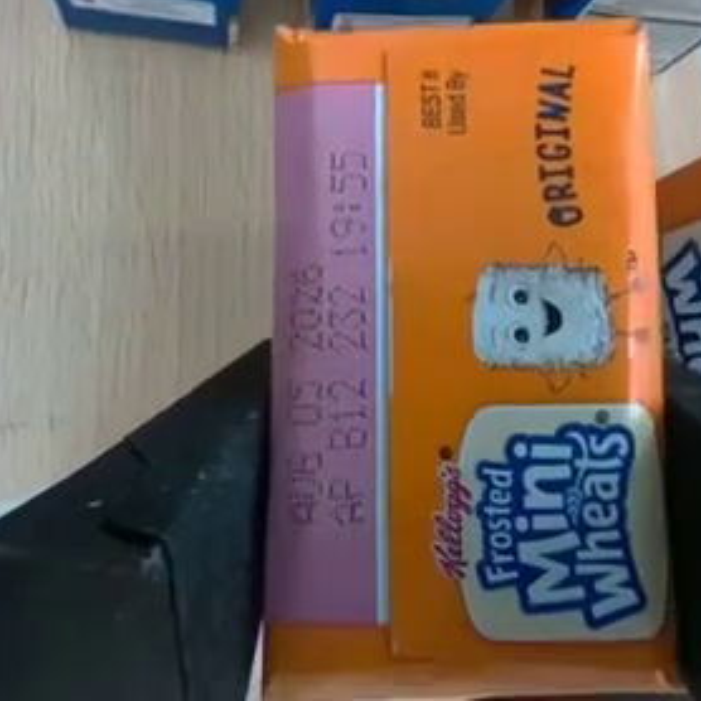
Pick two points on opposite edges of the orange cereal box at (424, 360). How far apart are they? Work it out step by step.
Real span ≈ 4.0 cm
Endpoints: (273, 364), (658, 354)
Span in the image = √((658 - 273)² + (364 - 354)²) = 385 px
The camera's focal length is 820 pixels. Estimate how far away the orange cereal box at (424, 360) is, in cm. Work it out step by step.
Depth = focal length · real span / span in the image = 820 · 4.0 / 385 = 8.5 cm
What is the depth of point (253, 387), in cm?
8.8
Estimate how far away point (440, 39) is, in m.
0.090
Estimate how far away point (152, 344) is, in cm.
19.5
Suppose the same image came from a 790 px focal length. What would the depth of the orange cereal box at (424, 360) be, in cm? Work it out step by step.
Depth = focal length · real span / span in the image = 790 · 4.0 / 385 = 8.2 cm
